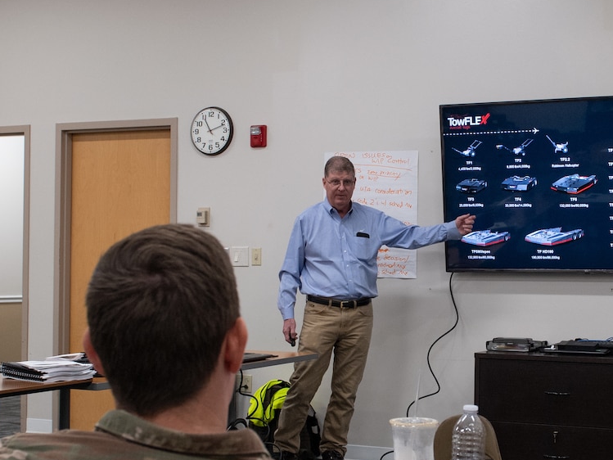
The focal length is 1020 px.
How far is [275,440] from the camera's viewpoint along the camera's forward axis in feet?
17.8

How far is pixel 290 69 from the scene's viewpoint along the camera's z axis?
5898 millimetres

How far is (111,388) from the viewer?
111 centimetres

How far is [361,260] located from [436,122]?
851 millimetres

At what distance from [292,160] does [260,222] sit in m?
0.41

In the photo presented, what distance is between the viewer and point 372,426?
5567 mm

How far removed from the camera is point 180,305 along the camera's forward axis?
1.10m

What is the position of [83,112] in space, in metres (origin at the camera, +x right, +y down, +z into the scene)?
(-1.36, -0.72, 6.55)

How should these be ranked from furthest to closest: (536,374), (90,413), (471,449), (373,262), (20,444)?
(90,413), (373,262), (536,374), (471,449), (20,444)

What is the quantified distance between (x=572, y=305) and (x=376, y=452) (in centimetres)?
138

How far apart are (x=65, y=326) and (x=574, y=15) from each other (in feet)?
11.9

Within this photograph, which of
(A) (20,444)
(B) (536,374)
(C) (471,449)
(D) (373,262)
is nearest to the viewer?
(A) (20,444)

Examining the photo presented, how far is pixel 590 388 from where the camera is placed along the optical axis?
4466 mm

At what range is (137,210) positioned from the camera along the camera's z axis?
6401 millimetres

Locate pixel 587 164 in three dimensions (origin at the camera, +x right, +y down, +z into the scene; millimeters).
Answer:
(1388, -322, 4910)

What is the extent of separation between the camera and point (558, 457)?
449 centimetres

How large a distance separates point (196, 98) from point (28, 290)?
1655 millimetres

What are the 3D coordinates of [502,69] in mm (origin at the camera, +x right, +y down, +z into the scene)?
(1032, -836, 5268)

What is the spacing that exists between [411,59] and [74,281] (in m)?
2.62

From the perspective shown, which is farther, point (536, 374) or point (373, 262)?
point (373, 262)

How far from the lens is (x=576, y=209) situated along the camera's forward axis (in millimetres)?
4953

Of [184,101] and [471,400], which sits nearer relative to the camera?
[471,400]

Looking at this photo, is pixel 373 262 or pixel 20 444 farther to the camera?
pixel 373 262
